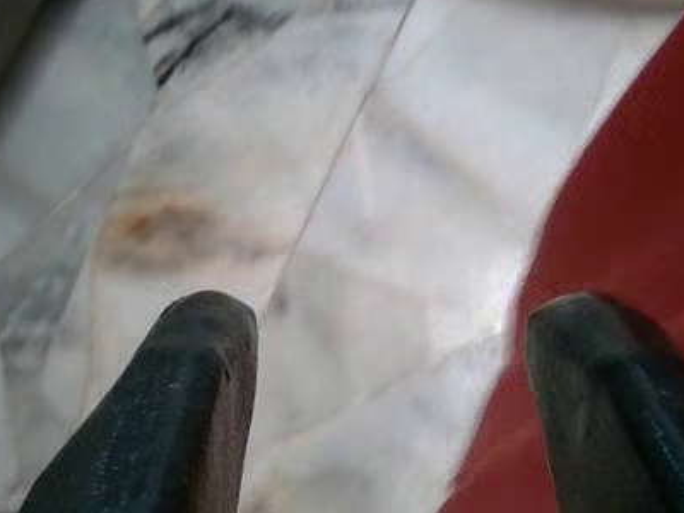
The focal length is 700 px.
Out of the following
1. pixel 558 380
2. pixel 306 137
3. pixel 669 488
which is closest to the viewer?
pixel 669 488

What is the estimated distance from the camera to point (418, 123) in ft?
2.72

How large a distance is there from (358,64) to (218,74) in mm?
182

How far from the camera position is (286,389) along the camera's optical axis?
74.6 cm

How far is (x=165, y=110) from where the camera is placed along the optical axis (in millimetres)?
895

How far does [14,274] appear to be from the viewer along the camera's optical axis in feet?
2.81

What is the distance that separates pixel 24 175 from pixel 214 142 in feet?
0.84

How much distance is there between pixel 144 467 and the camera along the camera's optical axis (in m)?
0.06

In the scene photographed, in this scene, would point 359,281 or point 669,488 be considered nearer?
point 669,488

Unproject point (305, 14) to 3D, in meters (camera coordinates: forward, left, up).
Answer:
(0.906, 0.048, 0.313)

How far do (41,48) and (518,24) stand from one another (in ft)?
2.09

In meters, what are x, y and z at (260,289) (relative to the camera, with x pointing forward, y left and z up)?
(0.792, 0.093, -0.039)

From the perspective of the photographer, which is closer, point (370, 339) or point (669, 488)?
point (669, 488)

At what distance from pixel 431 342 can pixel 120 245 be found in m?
0.39

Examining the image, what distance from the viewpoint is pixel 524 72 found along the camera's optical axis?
0.83 meters

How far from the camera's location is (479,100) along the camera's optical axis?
827 mm

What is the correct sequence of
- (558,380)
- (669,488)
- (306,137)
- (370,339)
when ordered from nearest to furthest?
(669,488)
(558,380)
(370,339)
(306,137)

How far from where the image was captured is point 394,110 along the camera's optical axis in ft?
2.75

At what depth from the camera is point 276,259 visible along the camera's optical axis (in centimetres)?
80.2

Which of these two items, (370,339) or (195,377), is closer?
(195,377)

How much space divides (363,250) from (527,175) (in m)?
0.20

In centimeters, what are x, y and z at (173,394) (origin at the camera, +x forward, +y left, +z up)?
(6.8, 1.7, -1.4)

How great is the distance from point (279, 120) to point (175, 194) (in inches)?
6.18
